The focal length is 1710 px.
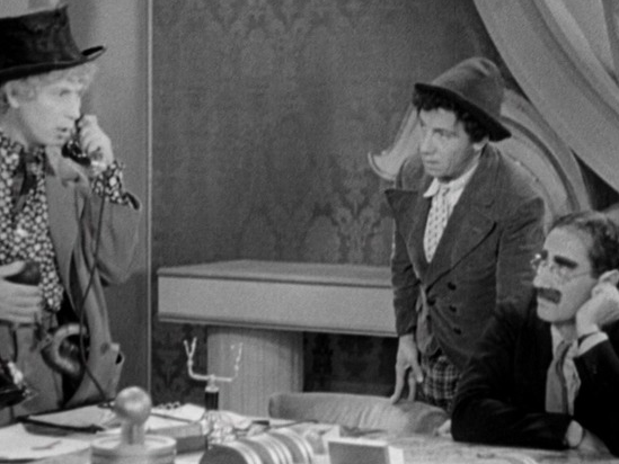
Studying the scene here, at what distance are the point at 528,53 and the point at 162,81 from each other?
1473mm

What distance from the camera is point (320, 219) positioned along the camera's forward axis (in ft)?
18.8

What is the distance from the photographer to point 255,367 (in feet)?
17.7

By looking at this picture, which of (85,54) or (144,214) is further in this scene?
(144,214)

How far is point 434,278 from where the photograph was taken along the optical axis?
14.5ft

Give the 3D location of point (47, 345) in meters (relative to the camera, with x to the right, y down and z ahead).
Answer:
(-0.64, 0.28, 4.15)

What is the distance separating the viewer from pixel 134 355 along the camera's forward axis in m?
6.15

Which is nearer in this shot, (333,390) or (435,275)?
(435,275)

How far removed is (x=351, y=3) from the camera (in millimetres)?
5629

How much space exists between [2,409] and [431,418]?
1027mm

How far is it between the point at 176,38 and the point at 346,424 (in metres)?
2.40

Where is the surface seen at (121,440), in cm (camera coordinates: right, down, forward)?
(-33, 36, 296)

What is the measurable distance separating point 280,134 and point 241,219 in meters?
0.33

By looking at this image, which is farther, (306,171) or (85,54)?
(306,171)

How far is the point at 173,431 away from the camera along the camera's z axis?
3.38 metres

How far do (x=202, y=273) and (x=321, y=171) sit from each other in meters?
0.57

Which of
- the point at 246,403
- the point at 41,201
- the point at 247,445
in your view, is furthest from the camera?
the point at 246,403

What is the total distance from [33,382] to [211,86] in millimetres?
2034

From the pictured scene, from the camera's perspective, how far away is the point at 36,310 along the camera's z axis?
409 centimetres

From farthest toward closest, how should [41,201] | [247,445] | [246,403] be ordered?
[246,403] > [41,201] > [247,445]

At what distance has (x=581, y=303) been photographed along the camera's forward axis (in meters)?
3.54

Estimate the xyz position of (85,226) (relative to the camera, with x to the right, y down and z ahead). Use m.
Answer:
(-0.56, -0.01, 4.25)

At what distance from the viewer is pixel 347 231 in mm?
5699
